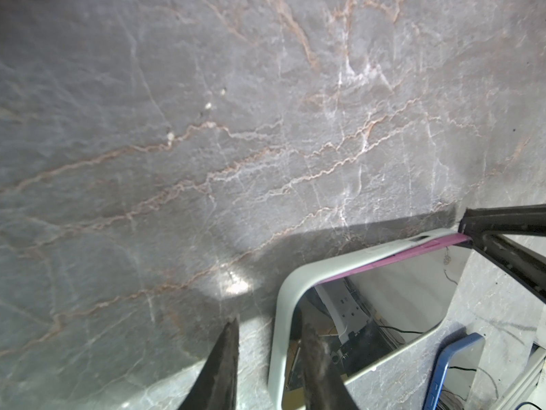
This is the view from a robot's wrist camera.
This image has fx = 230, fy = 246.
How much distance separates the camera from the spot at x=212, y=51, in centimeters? About 7.3 cm.
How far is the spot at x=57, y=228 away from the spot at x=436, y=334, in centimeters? About 26.3 cm.
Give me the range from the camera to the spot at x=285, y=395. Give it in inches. About 4.3 in.
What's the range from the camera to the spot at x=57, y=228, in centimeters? About 6.4 cm.
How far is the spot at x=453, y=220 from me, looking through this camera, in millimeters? About 173 mm.
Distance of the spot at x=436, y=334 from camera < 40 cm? Yes.
